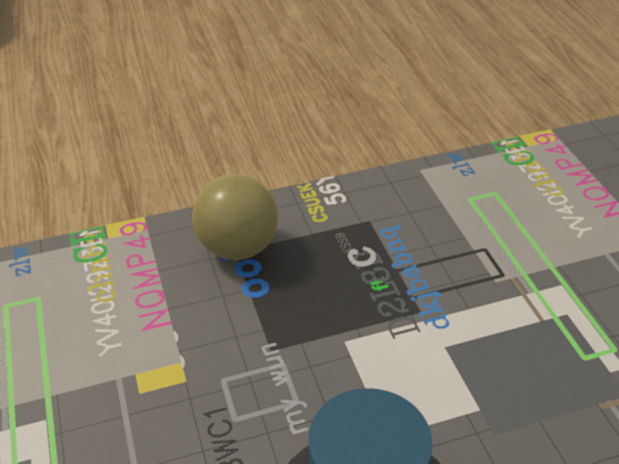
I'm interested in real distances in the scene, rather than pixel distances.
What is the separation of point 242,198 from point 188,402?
0.099 meters

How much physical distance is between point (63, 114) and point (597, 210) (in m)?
1.577

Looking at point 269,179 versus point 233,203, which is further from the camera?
point 269,179

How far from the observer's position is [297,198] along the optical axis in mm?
453

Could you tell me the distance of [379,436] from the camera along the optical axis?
0.654ft

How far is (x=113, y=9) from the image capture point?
219.4cm

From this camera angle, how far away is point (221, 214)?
389mm

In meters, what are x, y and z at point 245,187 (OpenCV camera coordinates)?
(-0.031, -0.022, 0.395)

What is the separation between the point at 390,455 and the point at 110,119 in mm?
1707

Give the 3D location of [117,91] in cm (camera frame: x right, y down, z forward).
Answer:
(-44.4, -32.5, 189.5)

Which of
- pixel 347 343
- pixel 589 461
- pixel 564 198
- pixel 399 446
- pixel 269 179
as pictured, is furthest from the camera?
pixel 269 179

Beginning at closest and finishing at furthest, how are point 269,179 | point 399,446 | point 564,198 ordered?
point 399,446, point 564,198, point 269,179

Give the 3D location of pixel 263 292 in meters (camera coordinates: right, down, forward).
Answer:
(-0.023, 0.030, 0.401)

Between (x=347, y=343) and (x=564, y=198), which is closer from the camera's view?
(x=347, y=343)

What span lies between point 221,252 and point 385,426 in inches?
8.32

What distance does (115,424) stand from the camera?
13.63 inches

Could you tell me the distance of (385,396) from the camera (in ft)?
0.682

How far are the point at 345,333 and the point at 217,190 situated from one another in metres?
0.092

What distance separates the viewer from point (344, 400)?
0.207m

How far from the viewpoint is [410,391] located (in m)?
0.356

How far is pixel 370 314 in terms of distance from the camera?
0.389m

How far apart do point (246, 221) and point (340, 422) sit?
0.651ft

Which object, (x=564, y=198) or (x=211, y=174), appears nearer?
(x=564, y=198)
